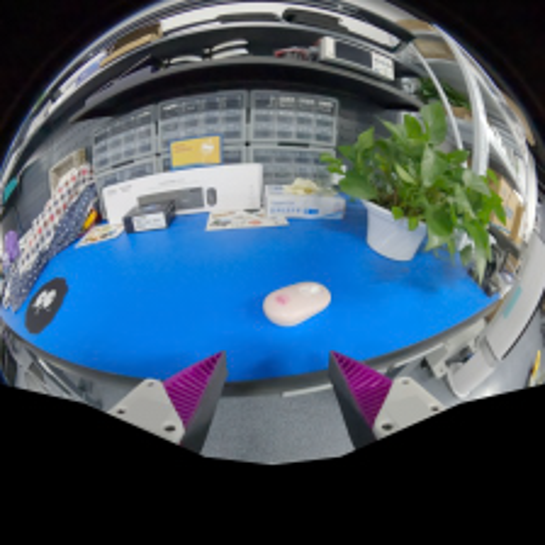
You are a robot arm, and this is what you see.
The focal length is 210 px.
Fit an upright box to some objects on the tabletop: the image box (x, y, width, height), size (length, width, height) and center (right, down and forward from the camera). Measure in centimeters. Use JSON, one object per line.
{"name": "white computer mouse", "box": [263, 282, 68, 44], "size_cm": [9.5, 4.7, 3.3], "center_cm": [3.6, 4.5, 28.2]}

